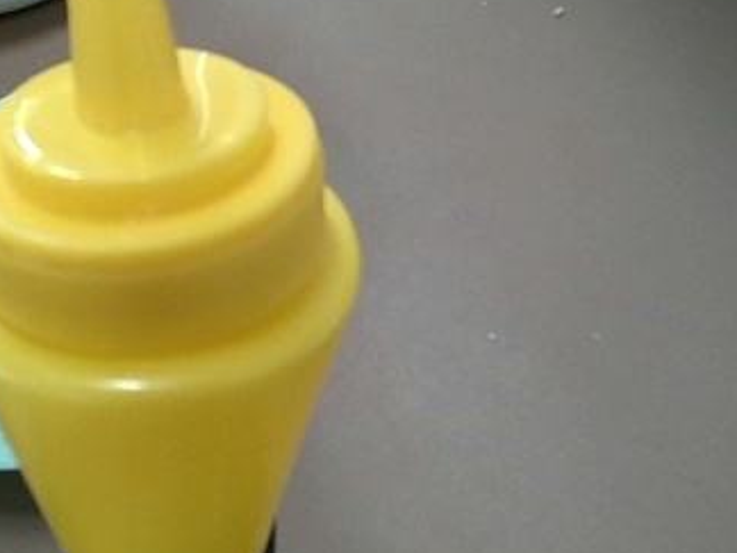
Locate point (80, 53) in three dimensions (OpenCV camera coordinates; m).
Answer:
(-0.027, -0.021, 0.080)

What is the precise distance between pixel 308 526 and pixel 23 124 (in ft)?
0.81

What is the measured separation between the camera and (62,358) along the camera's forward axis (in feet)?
0.28

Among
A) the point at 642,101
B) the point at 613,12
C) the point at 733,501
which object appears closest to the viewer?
the point at 733,501

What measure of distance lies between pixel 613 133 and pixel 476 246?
7.9 cm

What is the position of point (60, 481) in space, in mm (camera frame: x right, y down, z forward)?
(-33, 22, 92)

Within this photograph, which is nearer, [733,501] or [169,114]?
[169,114]

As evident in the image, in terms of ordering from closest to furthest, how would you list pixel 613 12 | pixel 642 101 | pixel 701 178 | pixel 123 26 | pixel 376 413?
pixel 123 26
pixel 376 413
pixel 701 178
pixel 642 101
pixel 613 12

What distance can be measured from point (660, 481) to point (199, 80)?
0.837 ft

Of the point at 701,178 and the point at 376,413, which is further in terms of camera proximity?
the point at 701,178

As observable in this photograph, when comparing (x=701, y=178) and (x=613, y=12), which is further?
(x=613, y=12)

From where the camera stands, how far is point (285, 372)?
0.291ft

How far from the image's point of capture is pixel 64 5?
19.03 inches

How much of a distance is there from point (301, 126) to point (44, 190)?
0.03 m

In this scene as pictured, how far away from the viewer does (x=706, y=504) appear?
0.966ft

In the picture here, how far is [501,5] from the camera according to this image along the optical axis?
16.84 inches

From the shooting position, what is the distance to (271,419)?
0.09 metres

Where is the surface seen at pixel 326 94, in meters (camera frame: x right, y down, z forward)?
(-0.020, -0.087, 0.414)

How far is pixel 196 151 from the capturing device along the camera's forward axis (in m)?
0.08

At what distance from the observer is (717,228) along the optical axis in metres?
0.35

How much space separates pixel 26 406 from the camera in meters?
0.09

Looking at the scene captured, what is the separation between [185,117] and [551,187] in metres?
0.30

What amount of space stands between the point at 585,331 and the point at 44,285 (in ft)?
0.90
